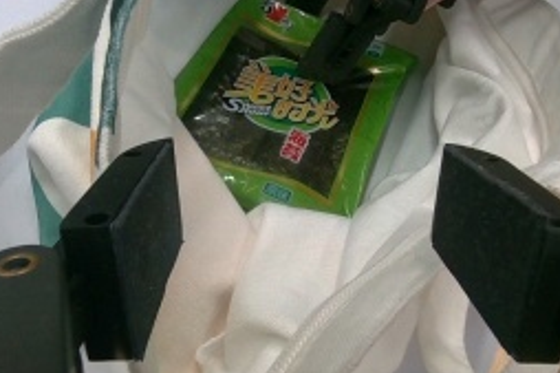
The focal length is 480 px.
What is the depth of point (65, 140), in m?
0.202
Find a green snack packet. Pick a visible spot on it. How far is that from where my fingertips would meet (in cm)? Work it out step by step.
Where the fingertips would meet: at (296, 169), depth: about 10.8 cm
Green snack packet: at (287, 131), depth: about 23.5 cm
Ahead = object depth - fingertip depth = 23.5 - 10.8 = 12.7 cm
Right of the fingertips: about 0.1 cm
Down from the fingertips: about -2.4 cm
Straight-line distance = sqrt(ahead^2 + right^2 + down^2) = sqrt(12.7^2 + 0.1^2 + (-2.4)^2) = 12.9 cm
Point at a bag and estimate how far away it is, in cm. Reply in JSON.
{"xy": [305, 292], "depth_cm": 17.0}
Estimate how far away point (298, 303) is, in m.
0.166
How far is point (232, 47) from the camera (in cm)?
25.5
